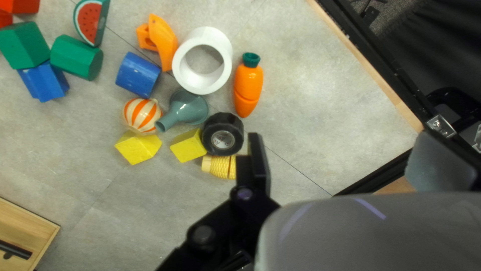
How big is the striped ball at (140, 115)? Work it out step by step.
Actual span ≈ 4.4 cm
Edges: (123, 115), (160, 116)
Span in pixels = √((160 - 123)² + (116 - 115)²) = 37 px
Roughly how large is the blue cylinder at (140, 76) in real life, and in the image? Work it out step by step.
Actual span ≈ 4.1 cm
Edges: (120, 66), (154, 83)
Span in pixels = √((154 - 120)² + (83 - 66)²) = 38 px
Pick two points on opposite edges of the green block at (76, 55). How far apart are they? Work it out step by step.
Actual span ≈ 3.6 cm
Edges: (69, 73), (82, 42)
Span in pixels = √((82 - 69)² + (73 - 42)²) = 34 px
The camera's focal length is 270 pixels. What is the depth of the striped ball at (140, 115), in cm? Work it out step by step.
Depth = focal length × actual span / span in pixels = 270 × 4.4 / 37 = 32.1 cm
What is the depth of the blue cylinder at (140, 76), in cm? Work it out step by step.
Depth = focal length × actual span / span in pixels = 270 × 4.1 / 38 = 29.1 cm
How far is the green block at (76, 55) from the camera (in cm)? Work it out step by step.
Depth = focal length × actual span / span in pixels = 270 × 3.6 / 34 = 28.6 cm
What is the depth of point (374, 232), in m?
0.071
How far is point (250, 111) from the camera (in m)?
0.341
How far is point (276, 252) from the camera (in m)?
0.069
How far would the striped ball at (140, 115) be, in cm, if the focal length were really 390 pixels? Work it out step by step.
Depth = focal length × actual span / span in pixels = 390 × 4.4 / 37 = 46.4 cm
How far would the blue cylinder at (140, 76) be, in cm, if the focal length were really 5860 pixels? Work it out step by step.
Depth = focal length × actual span / span in pixels = 5860 × 4.1 / 38 = 632.3 cm
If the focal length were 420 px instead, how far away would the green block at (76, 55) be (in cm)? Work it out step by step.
Depth = focal length × actual span / span in pixels = 420 × 3.6 / 34 = 44.5 cm
